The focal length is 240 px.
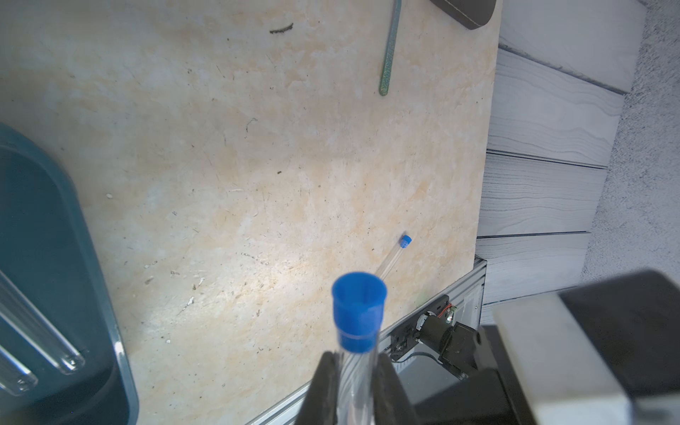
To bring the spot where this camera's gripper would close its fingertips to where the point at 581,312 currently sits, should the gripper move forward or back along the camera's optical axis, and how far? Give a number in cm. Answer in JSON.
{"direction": "back", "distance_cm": 2.5}

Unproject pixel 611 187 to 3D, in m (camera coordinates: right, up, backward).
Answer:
(0.544, 0.075, -0.490)

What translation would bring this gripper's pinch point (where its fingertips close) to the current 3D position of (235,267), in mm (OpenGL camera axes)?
(-128, 6, -175)

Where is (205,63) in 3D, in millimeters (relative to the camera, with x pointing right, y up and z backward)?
(-130, 138, -216)

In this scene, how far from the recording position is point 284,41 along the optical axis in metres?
0.253

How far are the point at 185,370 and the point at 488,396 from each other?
29.3 centimetres

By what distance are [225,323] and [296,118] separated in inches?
9.44

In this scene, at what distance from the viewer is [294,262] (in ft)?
1.037

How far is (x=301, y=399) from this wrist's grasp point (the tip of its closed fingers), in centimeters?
35.2

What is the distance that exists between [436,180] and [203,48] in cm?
40.9

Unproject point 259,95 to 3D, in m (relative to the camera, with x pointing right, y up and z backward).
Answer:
(-0.093, 0.127, -0.249)

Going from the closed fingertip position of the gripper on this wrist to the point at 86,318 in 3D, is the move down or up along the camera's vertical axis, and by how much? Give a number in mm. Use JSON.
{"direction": "down", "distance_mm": 22}

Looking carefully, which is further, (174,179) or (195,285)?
(195,285)

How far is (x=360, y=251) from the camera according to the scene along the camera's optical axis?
1.269ft

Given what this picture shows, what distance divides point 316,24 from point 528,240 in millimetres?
671

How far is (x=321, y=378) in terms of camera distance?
0.076m

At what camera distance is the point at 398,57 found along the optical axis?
353 millimetres

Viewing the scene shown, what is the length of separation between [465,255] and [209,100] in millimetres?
624

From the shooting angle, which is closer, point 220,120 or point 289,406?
point 220,120

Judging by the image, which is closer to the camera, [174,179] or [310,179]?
[174,179]

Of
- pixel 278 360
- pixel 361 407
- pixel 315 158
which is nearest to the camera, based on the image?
pixel 361 407

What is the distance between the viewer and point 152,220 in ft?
0.710

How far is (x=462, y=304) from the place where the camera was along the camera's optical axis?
66.5cm

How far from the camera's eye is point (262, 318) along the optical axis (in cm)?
30.4

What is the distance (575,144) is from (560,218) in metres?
0.158

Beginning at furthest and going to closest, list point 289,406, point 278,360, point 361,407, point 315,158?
point 289,406 → point 278,360 → point 315,158 → point 361,407

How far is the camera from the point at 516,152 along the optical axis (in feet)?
1.958
